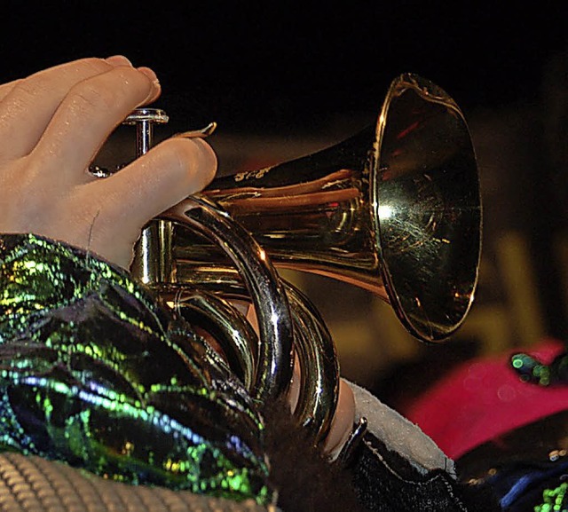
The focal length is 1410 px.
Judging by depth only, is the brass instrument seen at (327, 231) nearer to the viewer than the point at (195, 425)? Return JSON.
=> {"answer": false}
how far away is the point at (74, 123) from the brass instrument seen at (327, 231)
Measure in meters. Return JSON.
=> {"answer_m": 0.152}
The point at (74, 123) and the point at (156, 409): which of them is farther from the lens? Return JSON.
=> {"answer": "point at (74, 123)"}
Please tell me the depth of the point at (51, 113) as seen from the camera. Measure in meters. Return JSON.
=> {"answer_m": 0.420}
